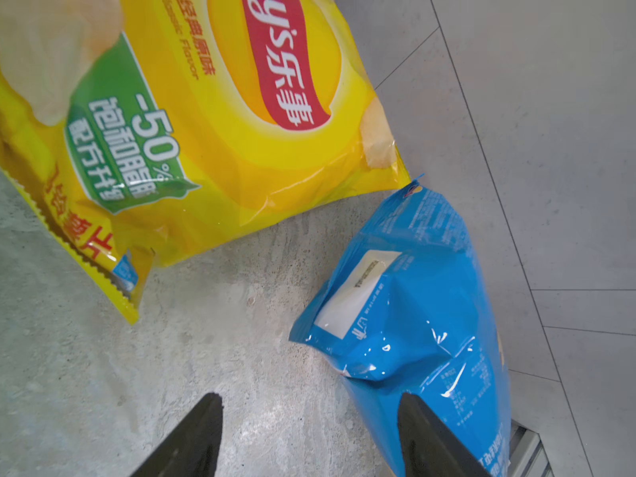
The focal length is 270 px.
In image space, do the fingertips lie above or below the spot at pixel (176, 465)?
The fingertips appear above the spot at pixel (176, 465) in the image.
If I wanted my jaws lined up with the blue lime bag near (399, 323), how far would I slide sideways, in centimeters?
Around 4.5 cm right.
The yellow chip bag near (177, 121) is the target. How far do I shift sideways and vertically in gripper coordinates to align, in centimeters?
Move 5.4 cm left and 8.4 cm up.
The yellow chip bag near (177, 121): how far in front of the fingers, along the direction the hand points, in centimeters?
Still 5.3 cm.
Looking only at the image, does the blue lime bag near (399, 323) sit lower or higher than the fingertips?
The blue lime bag near (399, 323) is higher in the image.
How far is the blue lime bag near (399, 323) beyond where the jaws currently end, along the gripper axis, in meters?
0.045 m.
